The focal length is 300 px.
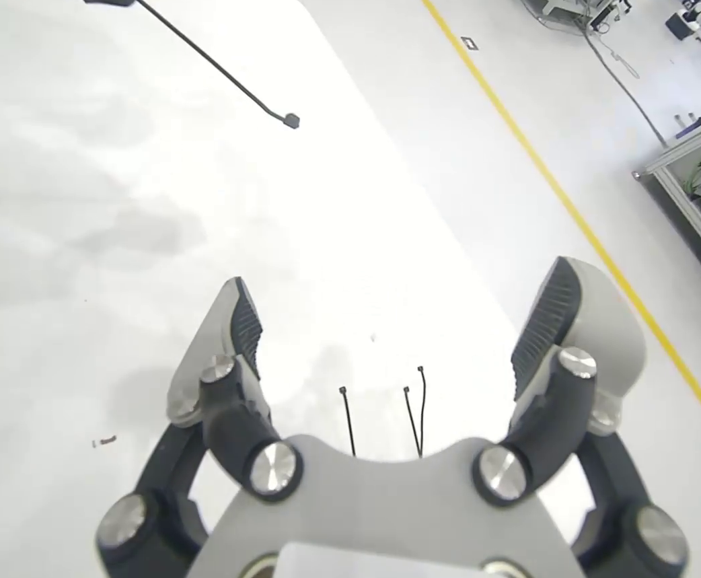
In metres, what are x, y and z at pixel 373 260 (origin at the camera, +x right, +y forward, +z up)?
(0.030, 0.348, 0.035)

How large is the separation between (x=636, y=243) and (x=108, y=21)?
2.646 meters

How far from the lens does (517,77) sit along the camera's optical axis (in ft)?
6.411

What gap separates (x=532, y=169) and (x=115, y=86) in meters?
1.989

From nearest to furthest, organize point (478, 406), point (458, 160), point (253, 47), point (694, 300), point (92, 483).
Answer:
point (92, 483) < point (478, 406) < point (253, 47) < point (458, 160) < point (694, 300)

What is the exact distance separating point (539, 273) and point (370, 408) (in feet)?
4.719

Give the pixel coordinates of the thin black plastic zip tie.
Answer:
[216, 66]

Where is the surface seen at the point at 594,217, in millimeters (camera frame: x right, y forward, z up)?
(1596, 1710, 469)

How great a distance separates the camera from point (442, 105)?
5.112 ft

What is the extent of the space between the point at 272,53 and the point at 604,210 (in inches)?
91.56

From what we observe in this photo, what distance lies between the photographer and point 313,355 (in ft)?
0.971

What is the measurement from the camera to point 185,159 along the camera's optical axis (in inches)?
12.23

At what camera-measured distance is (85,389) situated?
242mm

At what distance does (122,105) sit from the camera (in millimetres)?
306

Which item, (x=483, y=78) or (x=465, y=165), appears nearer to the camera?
(x=465, y=165)

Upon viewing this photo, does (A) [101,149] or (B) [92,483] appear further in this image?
(A) [101,149]

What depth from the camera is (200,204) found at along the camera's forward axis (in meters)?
0.303

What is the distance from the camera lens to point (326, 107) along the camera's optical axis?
1.299 ft
